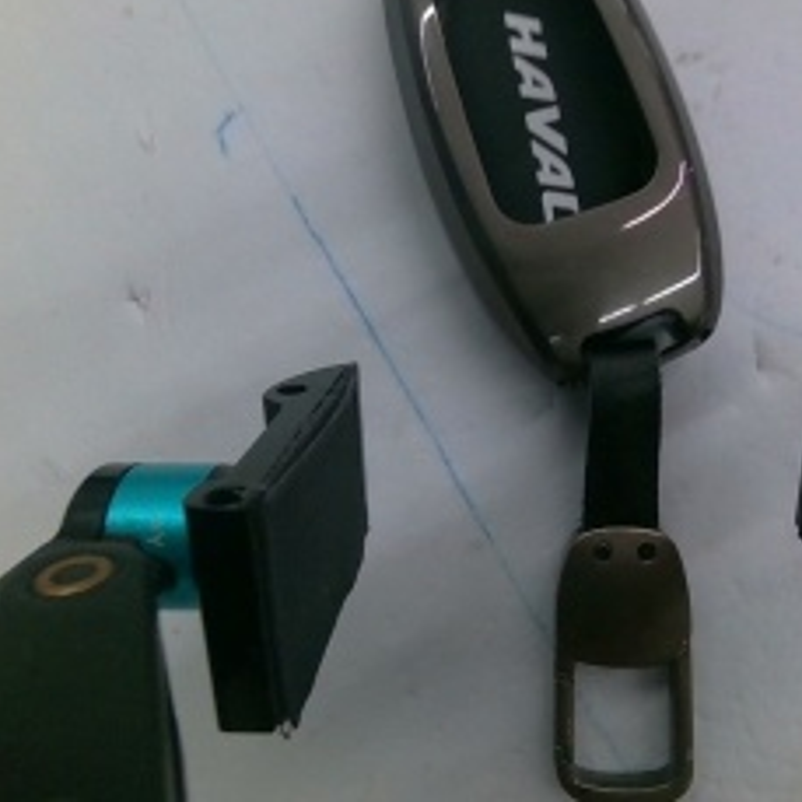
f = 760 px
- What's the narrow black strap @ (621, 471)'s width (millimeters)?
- About 11 mm
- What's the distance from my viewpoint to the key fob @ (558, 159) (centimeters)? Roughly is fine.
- About 12 cm
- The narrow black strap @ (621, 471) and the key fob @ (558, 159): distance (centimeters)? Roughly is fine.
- About 5 cm
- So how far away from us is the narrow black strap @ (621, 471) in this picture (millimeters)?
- About 116 mm
